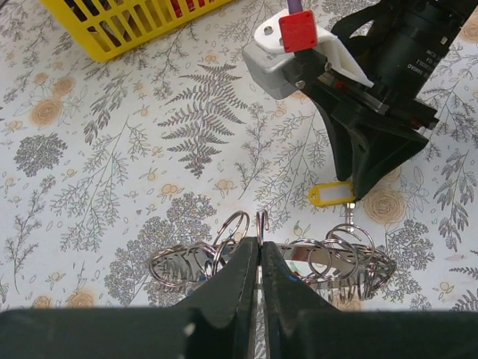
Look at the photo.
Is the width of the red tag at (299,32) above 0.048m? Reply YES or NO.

NO.

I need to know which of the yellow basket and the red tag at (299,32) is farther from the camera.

The yellow basket.

